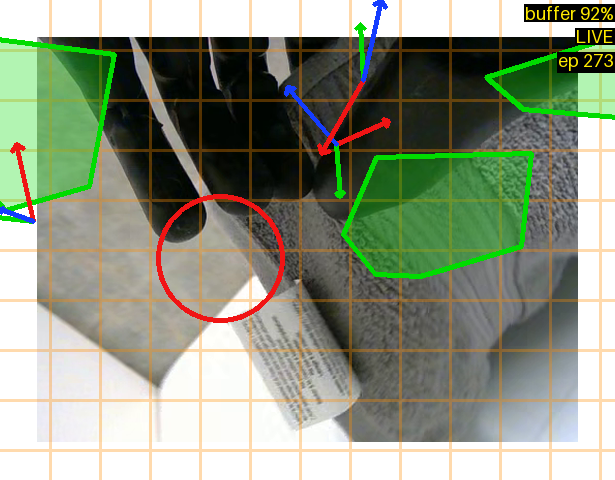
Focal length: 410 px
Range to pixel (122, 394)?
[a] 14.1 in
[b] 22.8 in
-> b
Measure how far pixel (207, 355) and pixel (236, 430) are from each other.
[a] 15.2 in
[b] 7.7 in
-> b
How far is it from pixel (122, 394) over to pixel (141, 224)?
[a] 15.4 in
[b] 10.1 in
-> b
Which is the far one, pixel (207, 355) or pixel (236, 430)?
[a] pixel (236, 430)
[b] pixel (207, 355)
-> b
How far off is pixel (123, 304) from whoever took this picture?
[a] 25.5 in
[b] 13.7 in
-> a
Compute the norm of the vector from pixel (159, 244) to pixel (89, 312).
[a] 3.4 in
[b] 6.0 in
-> b
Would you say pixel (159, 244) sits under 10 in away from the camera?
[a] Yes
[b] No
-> b
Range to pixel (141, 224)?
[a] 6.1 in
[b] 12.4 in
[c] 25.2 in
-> c
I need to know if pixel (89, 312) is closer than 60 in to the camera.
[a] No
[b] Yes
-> b
